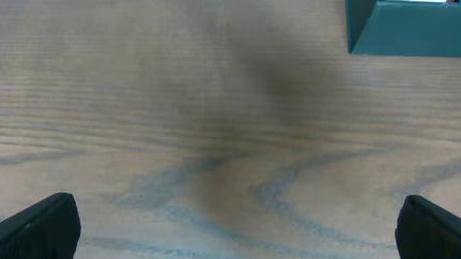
### Along the approach vector, what's the offset from the TCP to the box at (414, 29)? A rough figure will do.
203 mm or so.

### How far left/right must the TCP travel to sit in line with the box? A rough figure will do.
It comes to 146 mm right.

